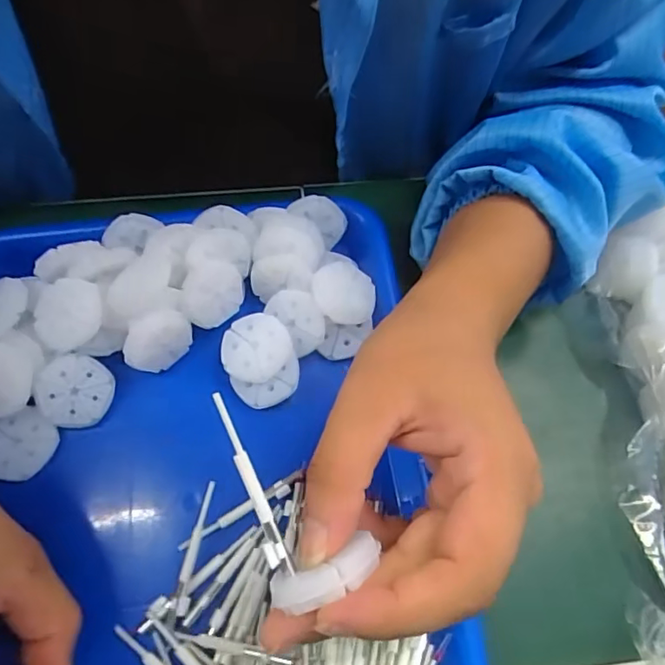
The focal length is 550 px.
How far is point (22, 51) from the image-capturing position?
0.258m

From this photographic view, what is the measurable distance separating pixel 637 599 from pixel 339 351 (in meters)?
0.195

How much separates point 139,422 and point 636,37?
327mm

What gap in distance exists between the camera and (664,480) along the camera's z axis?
0.283m

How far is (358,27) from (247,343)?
16.2 cm

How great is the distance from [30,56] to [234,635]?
0.291 metres

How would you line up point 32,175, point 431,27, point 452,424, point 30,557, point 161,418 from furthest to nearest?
point 32,175
point 161,418
point 431,27
point 30,557
point 452,424

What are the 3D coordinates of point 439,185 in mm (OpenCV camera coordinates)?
(59, -81, 302)

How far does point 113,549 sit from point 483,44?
31.3 centimetres

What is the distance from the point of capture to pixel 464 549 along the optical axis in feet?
0.544

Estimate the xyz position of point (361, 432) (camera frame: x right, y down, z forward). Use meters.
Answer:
(0.010, 0.035, 0.192)

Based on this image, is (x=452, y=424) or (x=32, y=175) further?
(x=32, y=175)

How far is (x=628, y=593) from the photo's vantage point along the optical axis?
271 mm

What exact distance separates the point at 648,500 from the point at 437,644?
134 mm

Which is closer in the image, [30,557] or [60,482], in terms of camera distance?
[30,557]

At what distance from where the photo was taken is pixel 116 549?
0.275 m

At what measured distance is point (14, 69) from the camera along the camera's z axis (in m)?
0.259

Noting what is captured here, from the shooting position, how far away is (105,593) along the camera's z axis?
26.5 cm

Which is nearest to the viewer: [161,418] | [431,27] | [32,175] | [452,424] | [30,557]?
[452,424]

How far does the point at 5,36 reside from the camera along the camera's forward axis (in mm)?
247

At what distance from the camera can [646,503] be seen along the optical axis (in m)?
0.284

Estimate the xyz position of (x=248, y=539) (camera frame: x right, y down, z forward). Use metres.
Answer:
(-0.042, 0.104, 0.274)

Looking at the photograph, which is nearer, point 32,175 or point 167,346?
point 167,346
